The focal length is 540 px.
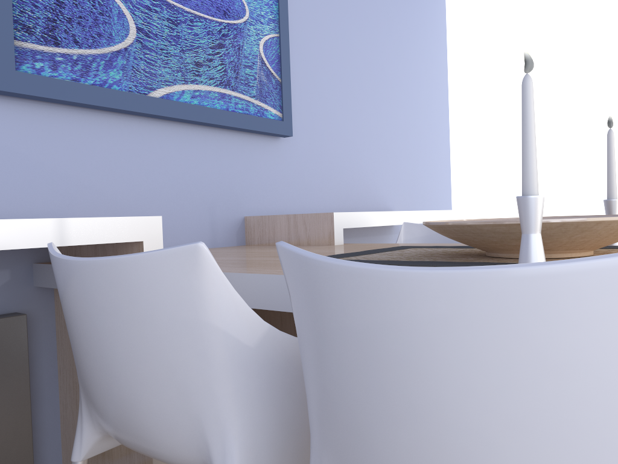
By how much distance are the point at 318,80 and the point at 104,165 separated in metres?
1.30

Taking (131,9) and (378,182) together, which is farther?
(378,182)

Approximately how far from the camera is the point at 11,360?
1441mm

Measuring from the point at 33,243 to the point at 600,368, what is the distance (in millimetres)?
1067

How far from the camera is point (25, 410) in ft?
4.82

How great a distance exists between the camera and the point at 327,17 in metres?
2.76

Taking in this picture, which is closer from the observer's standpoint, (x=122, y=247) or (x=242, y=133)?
(x=122, y=247)

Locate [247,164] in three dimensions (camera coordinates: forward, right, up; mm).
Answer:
(2279, -263, 289)

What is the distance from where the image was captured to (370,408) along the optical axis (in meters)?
0.56

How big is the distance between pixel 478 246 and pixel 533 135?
372 millimetres

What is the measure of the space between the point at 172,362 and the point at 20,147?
108cm

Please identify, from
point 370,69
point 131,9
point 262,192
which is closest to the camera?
point 131,9

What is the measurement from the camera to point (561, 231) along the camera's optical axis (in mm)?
969

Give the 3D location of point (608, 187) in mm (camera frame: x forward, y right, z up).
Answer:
(1426, 797, 118)

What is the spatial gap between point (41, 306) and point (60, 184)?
370mm

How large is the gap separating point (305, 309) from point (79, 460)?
703 millimetres

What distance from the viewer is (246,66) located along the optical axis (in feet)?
7.17

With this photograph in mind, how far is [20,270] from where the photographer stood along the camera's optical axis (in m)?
1.54

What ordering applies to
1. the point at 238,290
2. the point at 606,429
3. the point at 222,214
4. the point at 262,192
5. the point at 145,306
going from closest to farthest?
the point at 606,429 → the point at 145,306 → the point at 238,290 → the point at 222,214 → the point at 262,192

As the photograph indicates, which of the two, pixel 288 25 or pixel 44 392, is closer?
pixel 44 392

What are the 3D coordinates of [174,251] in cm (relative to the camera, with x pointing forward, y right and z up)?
(75, -19, -3)

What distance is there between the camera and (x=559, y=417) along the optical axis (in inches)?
17.6

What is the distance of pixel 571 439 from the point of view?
447 millimetres
